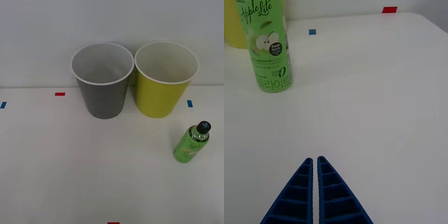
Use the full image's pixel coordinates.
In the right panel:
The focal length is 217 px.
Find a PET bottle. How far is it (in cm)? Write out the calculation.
Pixel: (264, 29)
Endpoints: (241, 21), (284, 16)
Apparent size = √((284 - 241)² + (21 - 16)²) = 43 px
Real size ≈ 5.9 cm
Depth = focal length × real size / apparent size = 217 × 5.9 / 43 = 29.8 cm
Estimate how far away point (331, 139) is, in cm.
28.1
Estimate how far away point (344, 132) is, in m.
0.29
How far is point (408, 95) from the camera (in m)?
0.34
